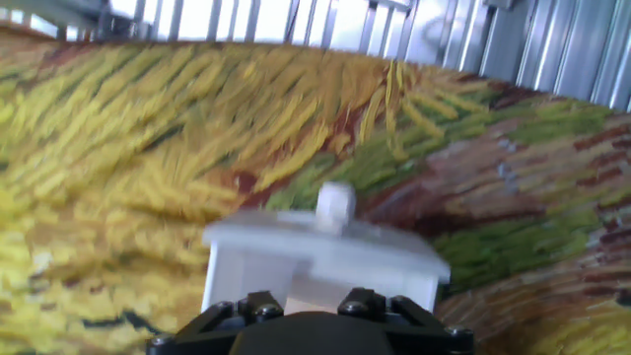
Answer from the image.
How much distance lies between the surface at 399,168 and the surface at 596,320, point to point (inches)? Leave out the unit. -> 10.7
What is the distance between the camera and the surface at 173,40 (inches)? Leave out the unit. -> 18.6
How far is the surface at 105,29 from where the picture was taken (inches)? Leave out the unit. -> 18.3
